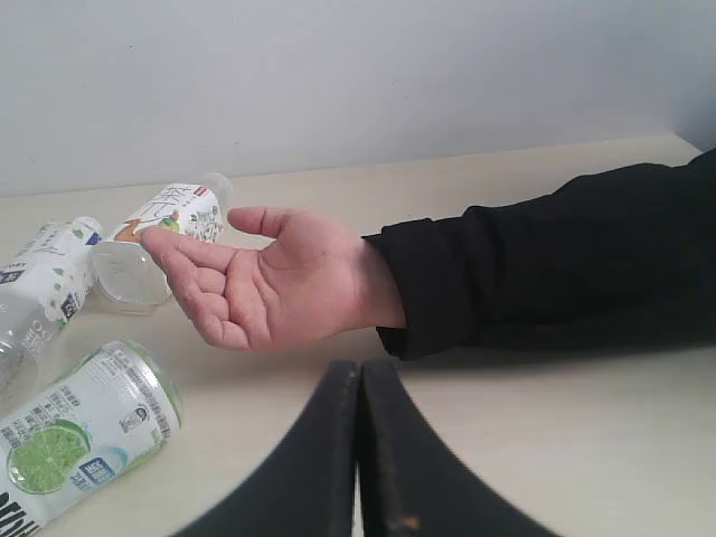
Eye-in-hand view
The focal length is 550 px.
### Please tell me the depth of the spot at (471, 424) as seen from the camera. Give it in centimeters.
Approximately 33.3 centimeters.

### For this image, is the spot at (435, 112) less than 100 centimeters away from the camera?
Yep

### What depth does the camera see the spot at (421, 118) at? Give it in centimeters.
Estimated at 64.3 centimeters.

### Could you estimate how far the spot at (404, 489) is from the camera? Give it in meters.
0.071 meters from the camera.

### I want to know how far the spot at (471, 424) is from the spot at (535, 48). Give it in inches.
~17.2 inches

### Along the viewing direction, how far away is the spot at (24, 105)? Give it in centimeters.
Roughly 61.1 centimeters.

